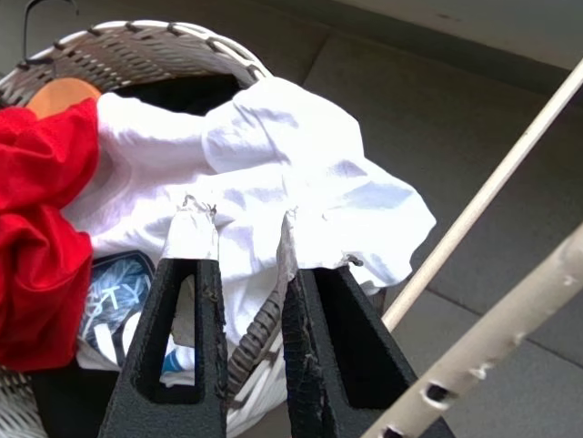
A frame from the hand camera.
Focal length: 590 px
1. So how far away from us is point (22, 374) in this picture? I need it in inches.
20.1 inches.
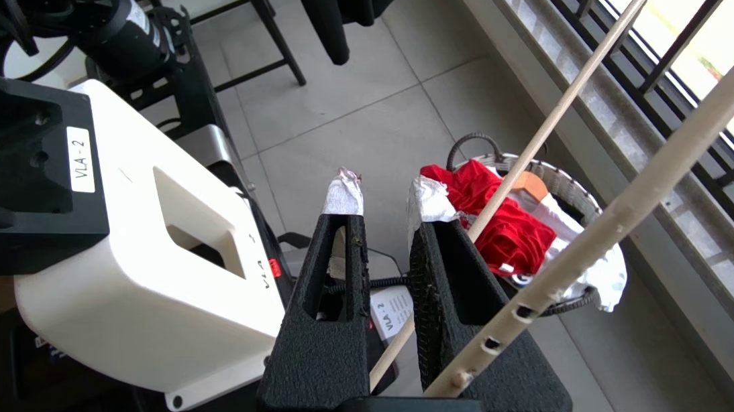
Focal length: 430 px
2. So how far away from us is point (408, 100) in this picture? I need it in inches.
57.3 inches.
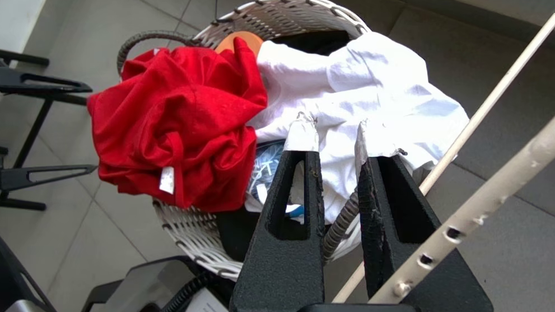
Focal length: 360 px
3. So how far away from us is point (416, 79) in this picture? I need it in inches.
12.3 inches.
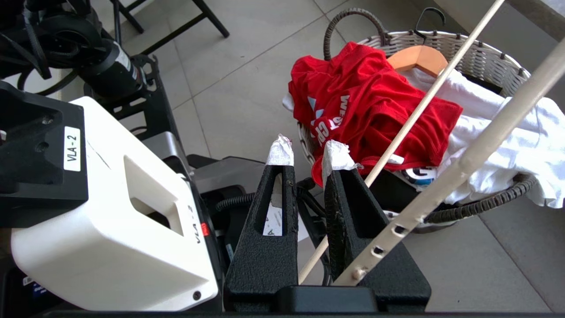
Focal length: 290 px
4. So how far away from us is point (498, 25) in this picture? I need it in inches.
24.7 inches.
